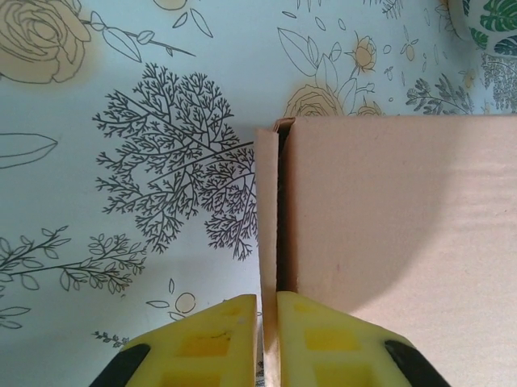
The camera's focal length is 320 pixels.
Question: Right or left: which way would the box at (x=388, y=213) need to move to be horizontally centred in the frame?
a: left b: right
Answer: a

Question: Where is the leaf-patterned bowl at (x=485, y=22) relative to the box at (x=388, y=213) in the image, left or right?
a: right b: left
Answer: a

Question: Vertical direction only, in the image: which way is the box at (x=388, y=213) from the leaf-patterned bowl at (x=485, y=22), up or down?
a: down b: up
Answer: a

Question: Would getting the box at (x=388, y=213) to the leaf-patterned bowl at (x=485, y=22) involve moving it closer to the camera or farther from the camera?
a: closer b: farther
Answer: b

